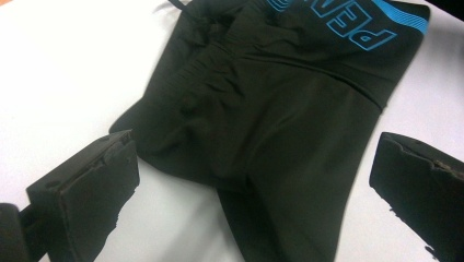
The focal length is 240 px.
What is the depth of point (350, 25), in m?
0.266
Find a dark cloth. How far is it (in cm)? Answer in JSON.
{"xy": [274, 92], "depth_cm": 22.8}
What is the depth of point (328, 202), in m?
0.198
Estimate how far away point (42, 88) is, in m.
0.205
